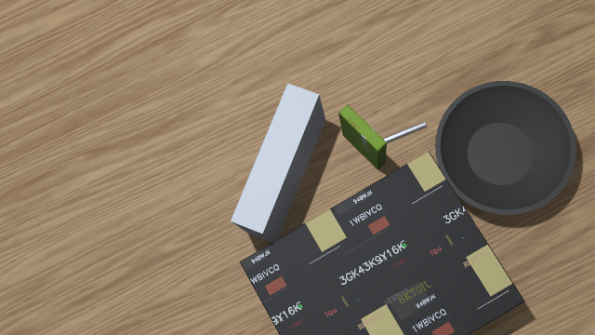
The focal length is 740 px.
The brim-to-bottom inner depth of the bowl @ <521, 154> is 2.4 cm.
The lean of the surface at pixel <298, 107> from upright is 90°.
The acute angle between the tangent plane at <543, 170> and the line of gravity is 48°.
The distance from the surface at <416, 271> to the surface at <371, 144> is 9.9 cm.
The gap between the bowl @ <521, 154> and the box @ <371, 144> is 3.8 cm.
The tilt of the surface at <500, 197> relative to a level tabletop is 44°.
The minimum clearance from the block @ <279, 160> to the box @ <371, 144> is 1.8 cm.
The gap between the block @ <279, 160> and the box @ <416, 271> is 0.5 cm.
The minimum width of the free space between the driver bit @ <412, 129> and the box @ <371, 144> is 0.9 cm.
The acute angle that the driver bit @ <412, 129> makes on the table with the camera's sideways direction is 21°.
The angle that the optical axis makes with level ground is 77°.
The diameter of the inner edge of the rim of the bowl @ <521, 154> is 9.8 cm.
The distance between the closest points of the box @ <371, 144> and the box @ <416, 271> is 1.5 cm.
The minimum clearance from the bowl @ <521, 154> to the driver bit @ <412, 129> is 2.5 cm.
